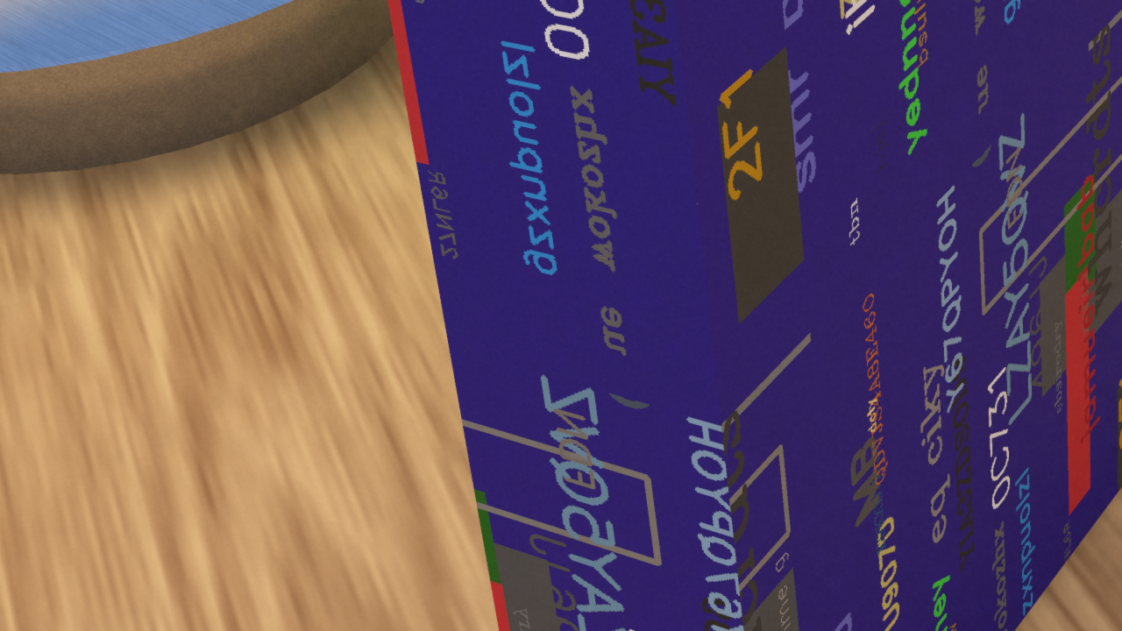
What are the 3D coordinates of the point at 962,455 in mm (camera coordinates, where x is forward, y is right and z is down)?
(470, 75, 26)

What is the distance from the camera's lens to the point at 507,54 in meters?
0.374

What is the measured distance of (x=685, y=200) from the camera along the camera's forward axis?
1.209 feet

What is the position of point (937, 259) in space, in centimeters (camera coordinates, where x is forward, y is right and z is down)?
(44.2, 6.6, -1.0)

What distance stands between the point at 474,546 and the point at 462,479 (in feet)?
0.084

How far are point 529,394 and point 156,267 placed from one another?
0.290m

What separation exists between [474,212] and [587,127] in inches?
1.24

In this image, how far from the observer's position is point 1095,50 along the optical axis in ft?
1.577

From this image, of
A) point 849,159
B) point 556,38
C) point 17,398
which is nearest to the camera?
point 556,38

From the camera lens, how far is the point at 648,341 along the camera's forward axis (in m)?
0.388

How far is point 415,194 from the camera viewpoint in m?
0.697

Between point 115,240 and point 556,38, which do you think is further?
point 115,240

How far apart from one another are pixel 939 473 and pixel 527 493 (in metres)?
0.085

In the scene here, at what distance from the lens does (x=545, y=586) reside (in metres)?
0.435

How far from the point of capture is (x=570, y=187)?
1.249 feet

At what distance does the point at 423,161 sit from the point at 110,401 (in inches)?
9.95

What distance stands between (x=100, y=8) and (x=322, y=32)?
0.119 meters

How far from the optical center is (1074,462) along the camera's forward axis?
521 millimetres

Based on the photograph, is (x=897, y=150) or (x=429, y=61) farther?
(x=897, y=150)

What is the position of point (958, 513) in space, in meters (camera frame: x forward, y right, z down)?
(0.475, 0.075, 0.037)

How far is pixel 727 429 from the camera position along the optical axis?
0.391 metres

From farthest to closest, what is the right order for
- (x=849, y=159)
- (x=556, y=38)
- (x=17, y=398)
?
(x=17, y=398)
(x=849, y=159)
(x=556, y=38)
